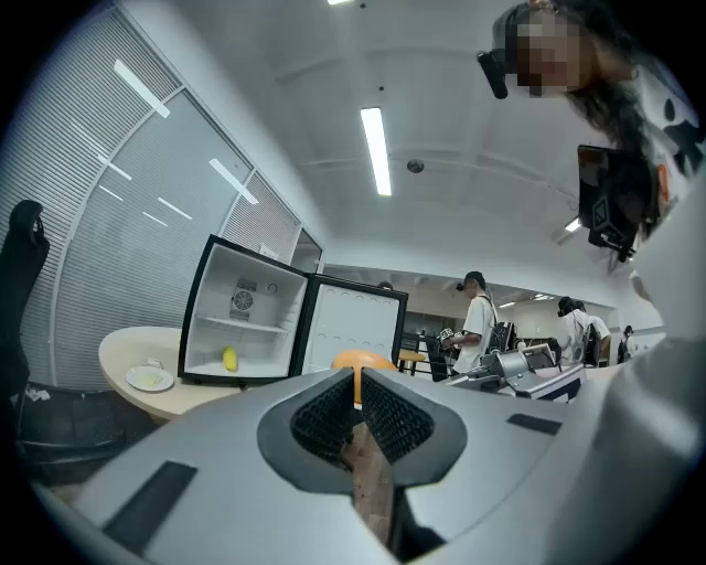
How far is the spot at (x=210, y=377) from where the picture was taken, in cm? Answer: It's about 38.0cm away.
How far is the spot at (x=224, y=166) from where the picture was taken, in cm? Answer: 108.2cm.
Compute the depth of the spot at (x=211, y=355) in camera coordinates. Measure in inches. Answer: The depth is 18.9in.
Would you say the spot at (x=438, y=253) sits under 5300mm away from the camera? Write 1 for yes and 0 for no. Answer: 1
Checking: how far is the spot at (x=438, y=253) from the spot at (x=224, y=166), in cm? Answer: Close to 316.3cm.
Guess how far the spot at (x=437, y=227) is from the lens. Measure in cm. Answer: It's 277.8cm away.
